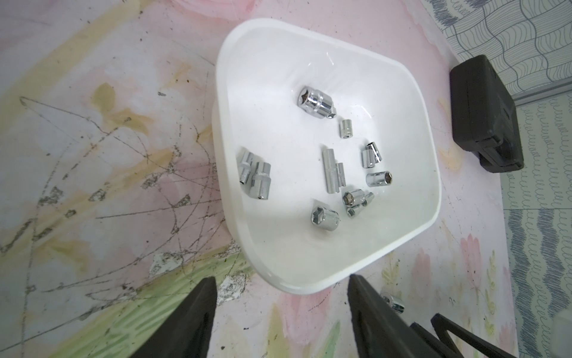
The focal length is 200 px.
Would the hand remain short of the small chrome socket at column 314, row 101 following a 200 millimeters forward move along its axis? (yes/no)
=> no
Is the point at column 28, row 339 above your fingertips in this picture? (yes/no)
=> no
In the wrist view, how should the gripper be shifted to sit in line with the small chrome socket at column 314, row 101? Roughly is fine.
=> 33 millimeters to the right / 58 millimeters up
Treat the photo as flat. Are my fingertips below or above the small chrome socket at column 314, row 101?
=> below
